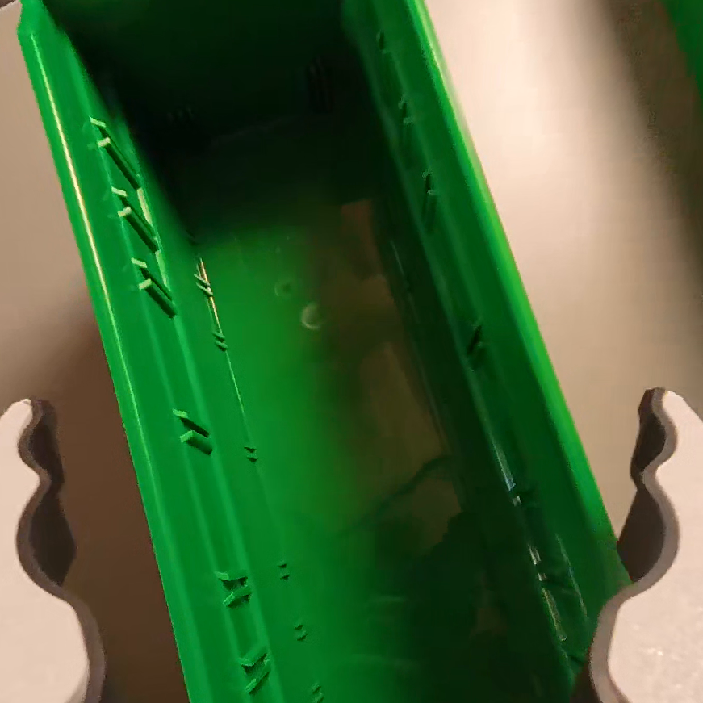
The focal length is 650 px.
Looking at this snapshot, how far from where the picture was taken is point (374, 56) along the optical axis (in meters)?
0.233

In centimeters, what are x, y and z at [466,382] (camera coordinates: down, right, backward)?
(1.2, 3.8, -21.8)

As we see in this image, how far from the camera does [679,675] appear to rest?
0.066m

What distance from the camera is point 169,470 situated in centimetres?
16.1

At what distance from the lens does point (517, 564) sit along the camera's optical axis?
20.3 cm

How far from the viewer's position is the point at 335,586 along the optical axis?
0.235 m

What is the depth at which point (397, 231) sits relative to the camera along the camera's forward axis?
0.267 meters

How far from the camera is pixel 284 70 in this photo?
26.6cm

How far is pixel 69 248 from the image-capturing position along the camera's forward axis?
1.020 ft

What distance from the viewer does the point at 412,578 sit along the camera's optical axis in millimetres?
234
